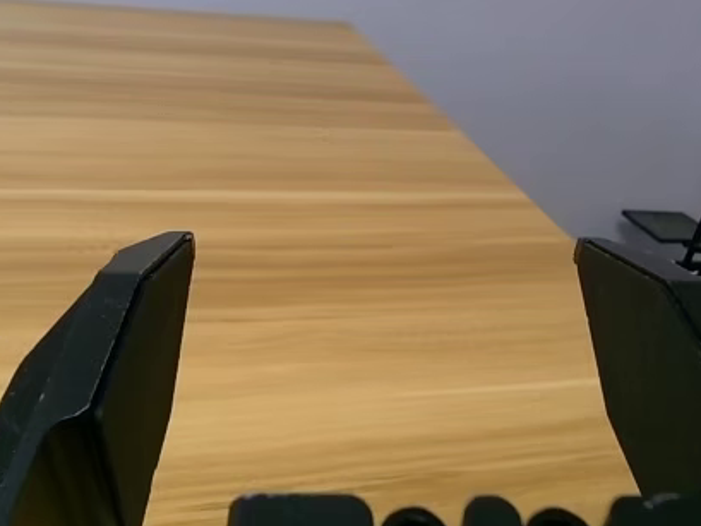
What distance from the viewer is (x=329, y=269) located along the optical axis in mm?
439

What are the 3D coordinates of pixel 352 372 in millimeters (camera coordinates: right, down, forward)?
(1, 55, 347)

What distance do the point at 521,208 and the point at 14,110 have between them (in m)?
0.468

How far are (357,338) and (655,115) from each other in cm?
145.4

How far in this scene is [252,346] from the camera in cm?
35.8

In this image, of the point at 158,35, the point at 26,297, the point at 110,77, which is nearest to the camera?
the point at 26,297

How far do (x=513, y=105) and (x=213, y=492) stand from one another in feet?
4.322

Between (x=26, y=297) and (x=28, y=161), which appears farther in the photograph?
(x=28, y=161)

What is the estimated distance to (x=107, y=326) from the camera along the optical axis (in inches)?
3.64

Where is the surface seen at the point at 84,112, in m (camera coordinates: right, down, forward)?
(-0.253, -0.144, 0.626)

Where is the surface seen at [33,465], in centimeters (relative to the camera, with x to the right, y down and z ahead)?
(-3.5, 2.2, 7.3)

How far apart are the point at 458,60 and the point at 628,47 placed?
407 mm

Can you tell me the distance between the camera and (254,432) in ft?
0.992

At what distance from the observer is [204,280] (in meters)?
0.413

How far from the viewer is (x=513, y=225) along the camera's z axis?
53.0cm

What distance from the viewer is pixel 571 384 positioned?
1.168ft

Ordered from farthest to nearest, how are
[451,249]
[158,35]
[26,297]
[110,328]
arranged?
[158,35]
[451,249]
[26,297]
[110,328]

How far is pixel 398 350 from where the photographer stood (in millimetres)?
368

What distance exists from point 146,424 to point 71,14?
2.991 ft

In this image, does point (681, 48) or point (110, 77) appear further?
point (681, 48)

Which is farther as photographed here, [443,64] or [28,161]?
[443,64]

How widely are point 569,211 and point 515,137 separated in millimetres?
280

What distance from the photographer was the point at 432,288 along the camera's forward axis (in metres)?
0.430
